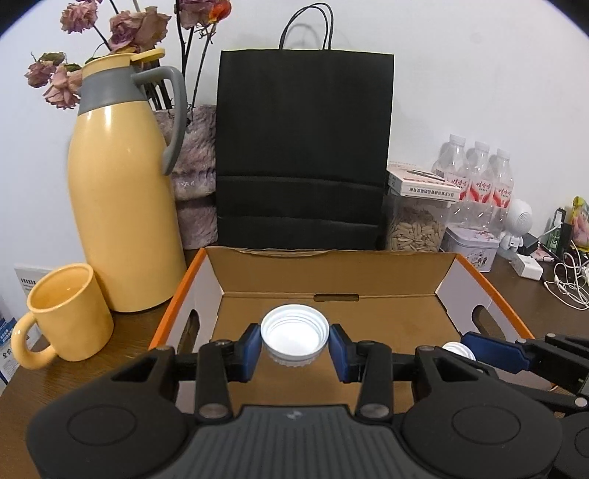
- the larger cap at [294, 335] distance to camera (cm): 15
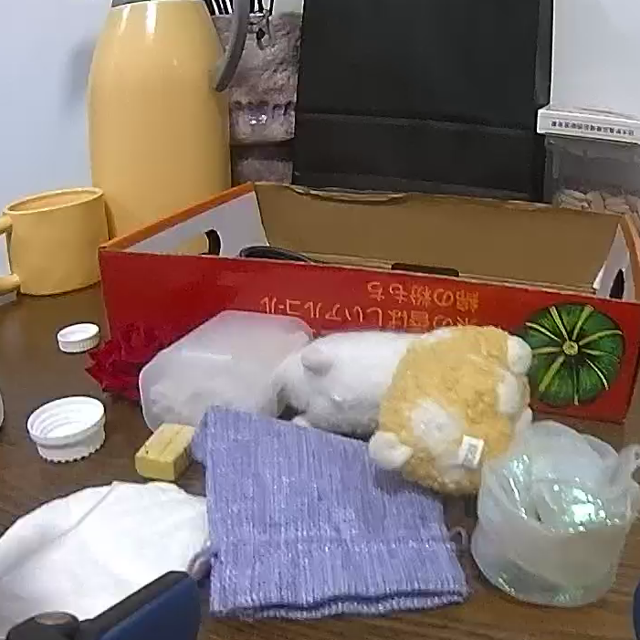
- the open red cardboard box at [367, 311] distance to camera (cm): 36
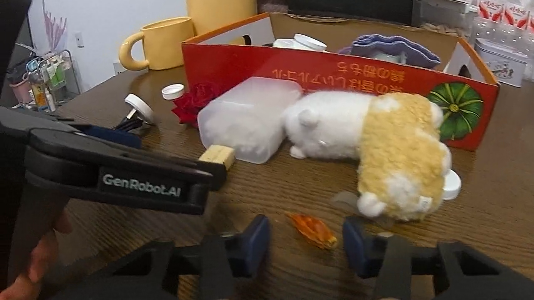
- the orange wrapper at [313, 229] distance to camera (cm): 16
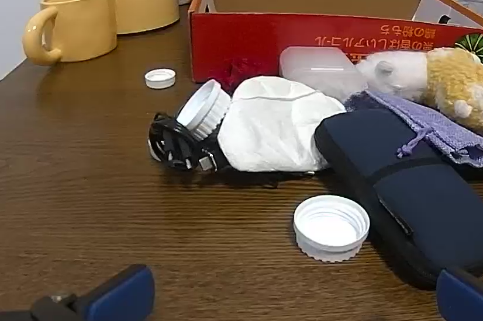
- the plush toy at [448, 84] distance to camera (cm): 33
